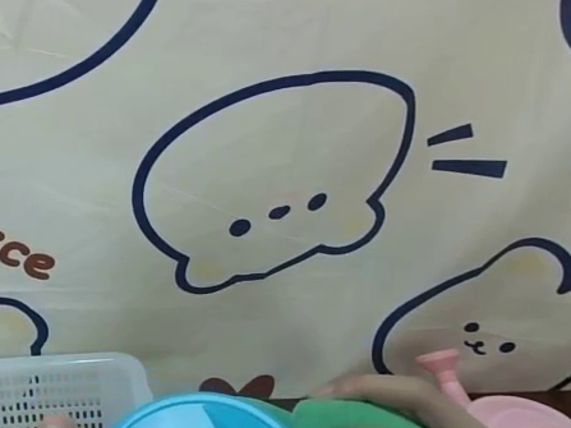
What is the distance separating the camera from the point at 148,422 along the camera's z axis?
0.26 metres

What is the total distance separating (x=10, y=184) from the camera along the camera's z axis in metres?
0.50

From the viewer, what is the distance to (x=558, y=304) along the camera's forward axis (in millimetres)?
720

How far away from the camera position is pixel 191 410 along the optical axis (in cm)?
26.9

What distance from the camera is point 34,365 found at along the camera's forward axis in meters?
0.58

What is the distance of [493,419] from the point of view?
0.58m

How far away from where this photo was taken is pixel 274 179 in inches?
22.35

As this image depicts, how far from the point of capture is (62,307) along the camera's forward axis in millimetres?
582

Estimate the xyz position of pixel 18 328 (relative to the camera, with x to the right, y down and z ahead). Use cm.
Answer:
(-27.3, 13.3, 58.4)

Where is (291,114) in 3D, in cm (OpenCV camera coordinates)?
(0.2, -9.3, 53.7)

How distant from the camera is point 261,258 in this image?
621mm
